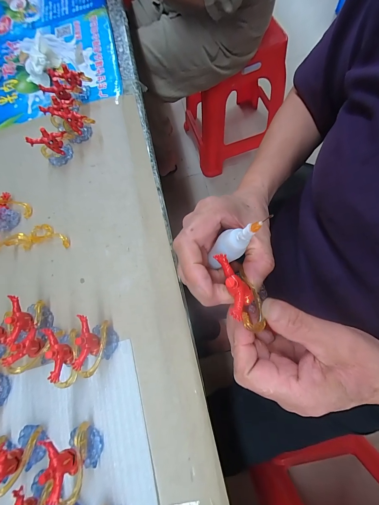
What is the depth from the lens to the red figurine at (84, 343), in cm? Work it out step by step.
Edges: (84, 316), (84, 377)
Actual span across the view ≈ 6.3 cm
Apparent span = 377 − 316 = 61 px
Focal length ≈ 240 px
Distance from the camera = focal length × actual span / apparent span = 240 × 6.3 / 61 = 24.8 cm
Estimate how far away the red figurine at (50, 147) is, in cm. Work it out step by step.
Edges: (39, 129), (72, 158)
Actual span across the view ≈ 6.2 cm
Apparent span = √((72 − 39)² + (158 − 129)²) = 44 px
Distance from the camera = focal length × actual span / apparent span = 240 × 6.2 / 44 = 33.8 cm
